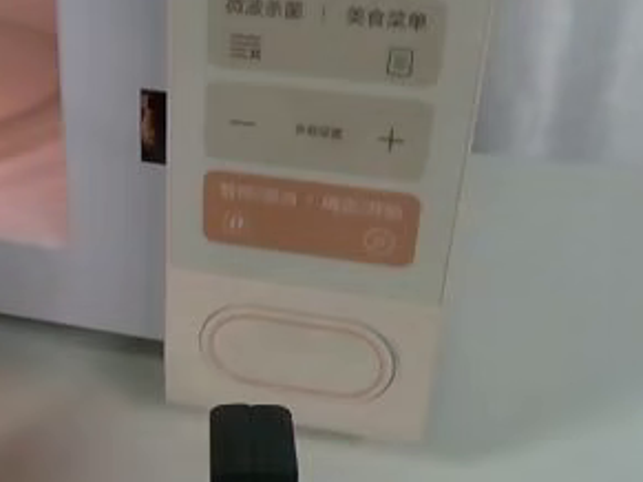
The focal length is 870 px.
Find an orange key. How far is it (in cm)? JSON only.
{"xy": [312, 211], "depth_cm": 23.5}
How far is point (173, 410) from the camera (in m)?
0.293
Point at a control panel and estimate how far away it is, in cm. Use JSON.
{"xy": [343, 36], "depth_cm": 21.4}
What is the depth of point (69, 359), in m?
0.313
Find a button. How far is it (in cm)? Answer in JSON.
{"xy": [301, 357], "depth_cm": 25.7}
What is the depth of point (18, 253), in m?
0.295
